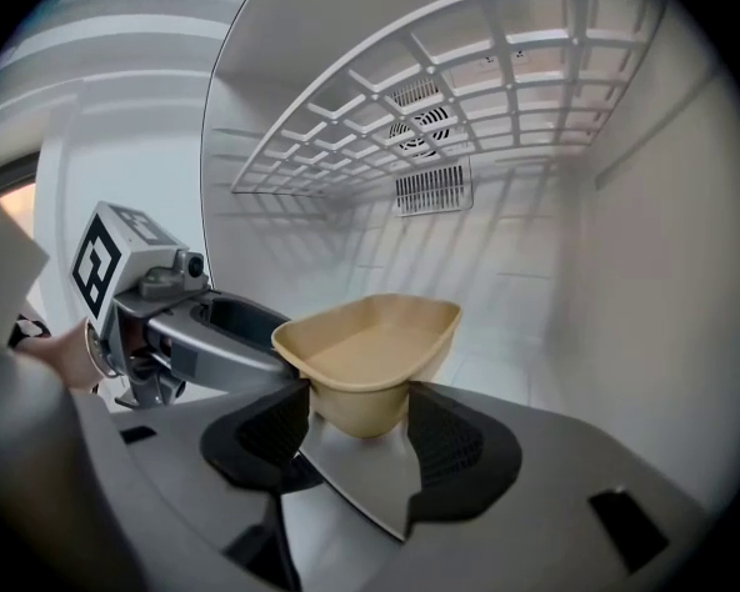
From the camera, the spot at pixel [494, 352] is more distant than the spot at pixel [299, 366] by 105 mm.
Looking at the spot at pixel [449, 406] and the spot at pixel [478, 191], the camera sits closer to the spot at pixel [449, 406].
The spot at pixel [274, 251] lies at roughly 252 mm from the camera.
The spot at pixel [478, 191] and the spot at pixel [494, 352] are 186 mm apart.
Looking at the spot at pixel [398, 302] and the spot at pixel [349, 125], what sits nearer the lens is the spot at pixel [349, 125].
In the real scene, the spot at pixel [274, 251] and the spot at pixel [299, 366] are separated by 211 mm, point to point.
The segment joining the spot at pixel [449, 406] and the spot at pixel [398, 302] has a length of 123 mm.
